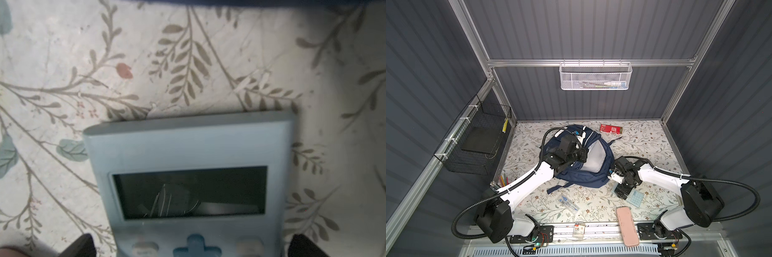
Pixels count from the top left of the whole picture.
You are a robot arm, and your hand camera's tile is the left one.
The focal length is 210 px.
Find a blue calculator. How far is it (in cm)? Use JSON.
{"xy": [189, 144], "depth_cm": 7.7}
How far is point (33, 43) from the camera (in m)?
0.080
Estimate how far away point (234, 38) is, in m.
0.077
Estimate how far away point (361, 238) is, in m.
0.109
